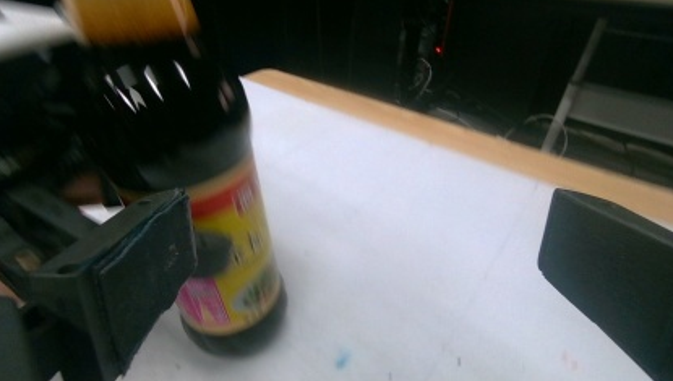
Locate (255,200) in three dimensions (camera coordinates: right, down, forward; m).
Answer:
(-0.038, 0.005, 0.167)

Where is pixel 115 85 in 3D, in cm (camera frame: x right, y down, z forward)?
(-7.5, -3.6, 11.9)

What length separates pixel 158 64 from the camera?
0.120 meters

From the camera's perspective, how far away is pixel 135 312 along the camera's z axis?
0.063 metres

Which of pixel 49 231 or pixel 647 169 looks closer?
pixel 49 231

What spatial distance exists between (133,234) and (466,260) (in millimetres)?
261

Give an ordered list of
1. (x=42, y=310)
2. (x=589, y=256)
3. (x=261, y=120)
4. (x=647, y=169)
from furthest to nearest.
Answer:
(x=647, y=169) → (x=261, y=120) → (x=589, y=256) → (x=42, y=310)

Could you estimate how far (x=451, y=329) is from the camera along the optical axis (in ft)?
0.762

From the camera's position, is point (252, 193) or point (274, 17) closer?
point (252, 193)

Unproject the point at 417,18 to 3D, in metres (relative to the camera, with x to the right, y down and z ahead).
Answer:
(0.388, -0.825, 1.681)

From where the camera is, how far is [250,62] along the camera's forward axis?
1.350 meters

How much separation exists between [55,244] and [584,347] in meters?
0.293

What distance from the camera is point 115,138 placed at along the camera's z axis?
12.5 centimetres

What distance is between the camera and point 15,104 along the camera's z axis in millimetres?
137

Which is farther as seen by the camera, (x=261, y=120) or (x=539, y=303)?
(x=261, y=120)

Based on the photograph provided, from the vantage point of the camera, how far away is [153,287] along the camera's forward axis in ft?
0.227

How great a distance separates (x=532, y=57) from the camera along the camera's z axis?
147.5 cm

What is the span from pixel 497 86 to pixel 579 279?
184.2 centimetres

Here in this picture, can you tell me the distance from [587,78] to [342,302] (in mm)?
1540

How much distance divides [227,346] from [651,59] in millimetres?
1604

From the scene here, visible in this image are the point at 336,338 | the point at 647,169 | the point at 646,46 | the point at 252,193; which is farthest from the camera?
the point at 647,169

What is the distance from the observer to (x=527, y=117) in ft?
5.247

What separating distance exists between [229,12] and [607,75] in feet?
4.564
